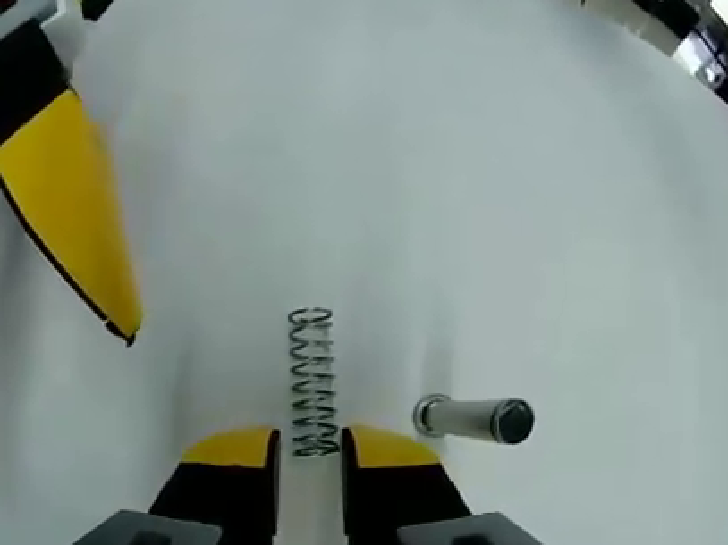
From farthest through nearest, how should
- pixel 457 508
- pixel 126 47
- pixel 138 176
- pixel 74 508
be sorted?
pixel 126 47, pixel 138 176, pixel 74 508, pixel 457 508

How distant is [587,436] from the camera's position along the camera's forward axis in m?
0.14

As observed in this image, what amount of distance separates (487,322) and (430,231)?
4.6 centimetres

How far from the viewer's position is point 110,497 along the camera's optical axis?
0.10 m

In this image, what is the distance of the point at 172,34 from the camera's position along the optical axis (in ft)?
0.60

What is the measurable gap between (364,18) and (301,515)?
273 millimetres

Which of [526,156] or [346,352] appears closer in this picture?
[346,352]

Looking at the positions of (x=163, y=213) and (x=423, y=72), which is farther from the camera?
(x=423, y=72)

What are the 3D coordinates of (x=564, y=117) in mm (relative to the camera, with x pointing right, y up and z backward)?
(138, 100, -213)

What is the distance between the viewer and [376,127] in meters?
0.18

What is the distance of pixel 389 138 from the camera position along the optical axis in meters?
0.17

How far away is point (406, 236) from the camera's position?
15.8 centimetres

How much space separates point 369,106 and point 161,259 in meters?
0.12

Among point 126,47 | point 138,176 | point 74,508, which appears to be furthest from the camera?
point 126,47

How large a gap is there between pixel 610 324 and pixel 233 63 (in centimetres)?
24.4

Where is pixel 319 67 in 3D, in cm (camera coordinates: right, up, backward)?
(-2.1, 11.3, -18.6)

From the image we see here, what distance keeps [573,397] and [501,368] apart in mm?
43

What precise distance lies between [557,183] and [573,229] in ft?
0.09

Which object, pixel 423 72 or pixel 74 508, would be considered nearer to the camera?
pixel 74 508

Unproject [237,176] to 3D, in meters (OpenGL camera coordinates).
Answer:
(-0.054, 0.042, -0.154)

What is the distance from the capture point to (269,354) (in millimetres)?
132

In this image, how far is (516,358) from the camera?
0.490ft

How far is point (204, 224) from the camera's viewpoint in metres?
0.14
